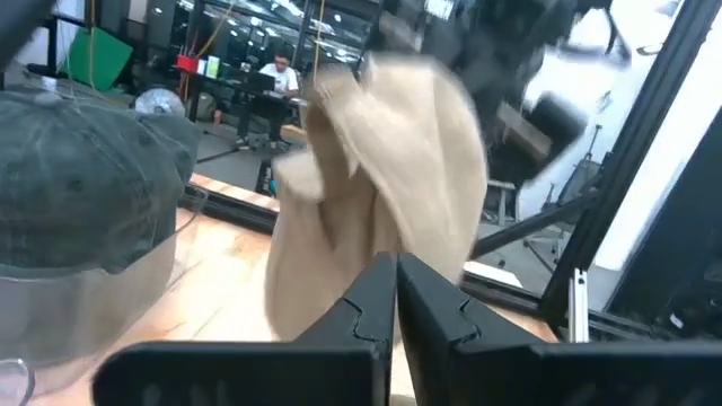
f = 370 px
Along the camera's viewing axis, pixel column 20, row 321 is 10.4 inches out.
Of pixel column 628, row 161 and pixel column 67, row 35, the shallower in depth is pixel column 628, row 161.
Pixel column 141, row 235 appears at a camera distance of 13.5 inches.
